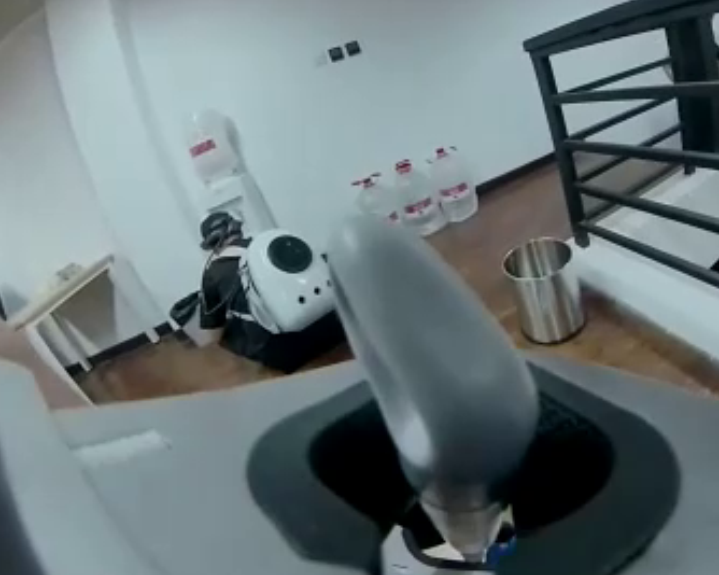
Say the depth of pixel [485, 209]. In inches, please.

84 in.

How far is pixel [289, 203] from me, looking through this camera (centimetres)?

229 cm.

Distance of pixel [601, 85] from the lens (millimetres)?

834 mm.

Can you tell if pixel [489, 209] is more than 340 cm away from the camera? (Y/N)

N.

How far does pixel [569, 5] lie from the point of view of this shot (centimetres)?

154 cm.

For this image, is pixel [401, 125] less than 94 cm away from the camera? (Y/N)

N.

